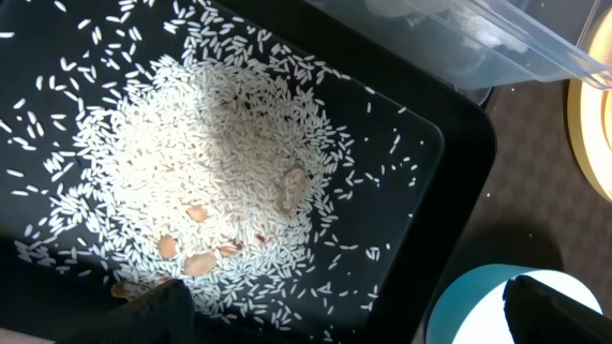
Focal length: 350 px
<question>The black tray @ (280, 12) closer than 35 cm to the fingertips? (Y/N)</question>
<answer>Y</answer>
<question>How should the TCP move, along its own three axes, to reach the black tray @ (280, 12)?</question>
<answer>3.4 cm left, 6.8 cm up and 13.1 cm forward</answer>
